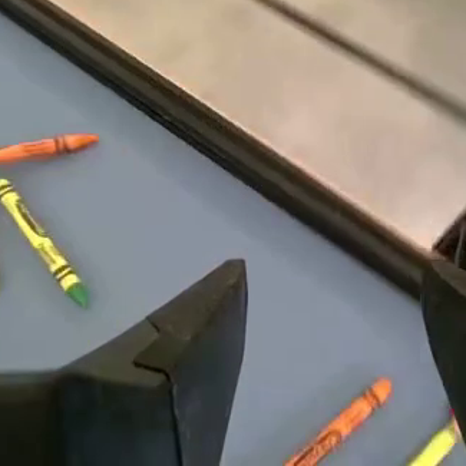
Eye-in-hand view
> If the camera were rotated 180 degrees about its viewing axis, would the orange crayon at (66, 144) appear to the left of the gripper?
No
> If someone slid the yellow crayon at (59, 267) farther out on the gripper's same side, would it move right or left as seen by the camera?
Left
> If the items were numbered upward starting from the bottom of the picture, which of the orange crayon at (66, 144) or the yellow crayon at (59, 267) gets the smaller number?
The yellow crayon
